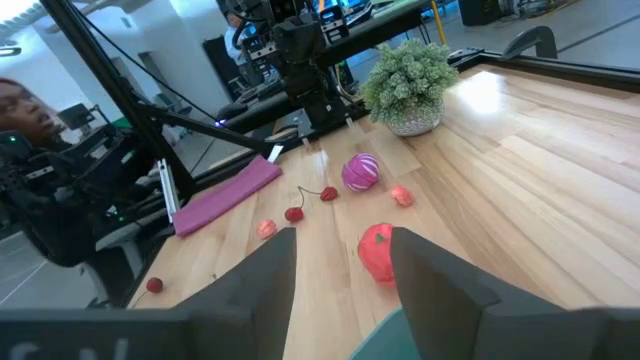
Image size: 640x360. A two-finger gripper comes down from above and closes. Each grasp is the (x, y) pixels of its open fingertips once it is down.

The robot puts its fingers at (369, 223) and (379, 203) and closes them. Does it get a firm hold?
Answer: No

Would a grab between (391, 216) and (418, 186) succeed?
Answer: Yes

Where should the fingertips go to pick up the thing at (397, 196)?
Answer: [[386, 206], [420, 194]]

